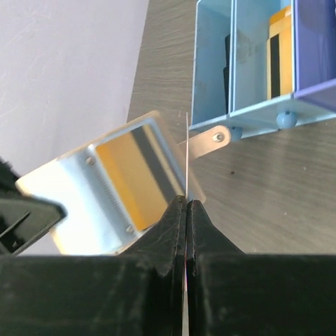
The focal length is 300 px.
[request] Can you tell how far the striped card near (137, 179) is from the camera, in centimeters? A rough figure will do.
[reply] 28
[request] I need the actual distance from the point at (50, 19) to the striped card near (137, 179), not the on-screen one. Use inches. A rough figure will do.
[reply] 22
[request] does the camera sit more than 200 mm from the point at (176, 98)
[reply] Yes
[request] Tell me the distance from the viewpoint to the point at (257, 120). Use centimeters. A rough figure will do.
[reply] 30
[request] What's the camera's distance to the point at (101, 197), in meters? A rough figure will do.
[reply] 0.28
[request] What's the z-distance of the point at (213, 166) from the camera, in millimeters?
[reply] 433
